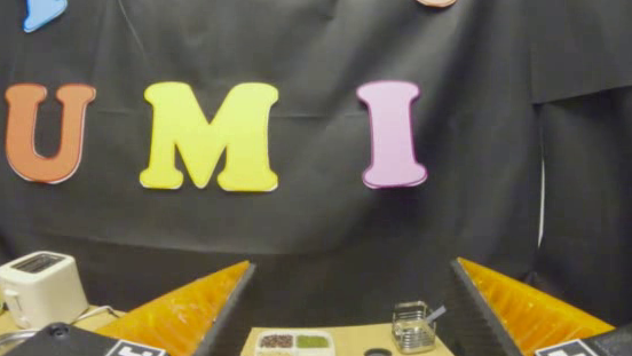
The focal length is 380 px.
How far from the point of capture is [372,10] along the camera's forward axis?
3.056 feet

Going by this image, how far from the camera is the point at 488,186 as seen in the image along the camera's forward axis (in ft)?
3.11

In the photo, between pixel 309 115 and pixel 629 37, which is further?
pixel 309 115

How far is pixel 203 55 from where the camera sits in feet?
2.99

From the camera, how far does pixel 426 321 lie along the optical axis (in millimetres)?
687

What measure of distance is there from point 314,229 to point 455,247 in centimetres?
38.9

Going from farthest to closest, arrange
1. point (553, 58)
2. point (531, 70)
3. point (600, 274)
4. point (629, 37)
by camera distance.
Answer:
point (531, 70)
point (553, 58)
point (600, 274)
point (629, 37)

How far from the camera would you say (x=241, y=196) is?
3.092 ft

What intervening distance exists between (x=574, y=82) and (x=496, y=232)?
19.98 inches

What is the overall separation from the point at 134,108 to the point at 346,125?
0.57 meters

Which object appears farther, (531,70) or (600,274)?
(531,70)

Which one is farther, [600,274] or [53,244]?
[53,244]

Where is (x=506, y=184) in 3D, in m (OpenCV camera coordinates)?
(0.523, 0.037, 0.939)

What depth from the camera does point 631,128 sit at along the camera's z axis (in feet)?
1.88

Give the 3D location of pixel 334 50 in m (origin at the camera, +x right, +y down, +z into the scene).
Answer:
(0.047, -0.379, 0.934)

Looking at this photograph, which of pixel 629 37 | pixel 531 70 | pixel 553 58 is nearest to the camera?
pixel 629 37

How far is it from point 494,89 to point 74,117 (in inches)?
46.69

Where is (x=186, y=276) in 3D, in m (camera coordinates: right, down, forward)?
(-0.354, 0.314, 0.944)

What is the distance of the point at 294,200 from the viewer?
94.1 centimetres

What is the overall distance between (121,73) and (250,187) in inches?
19.71

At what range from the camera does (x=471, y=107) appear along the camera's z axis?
956mm

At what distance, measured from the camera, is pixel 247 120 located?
930mm

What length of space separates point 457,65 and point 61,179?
1.18m
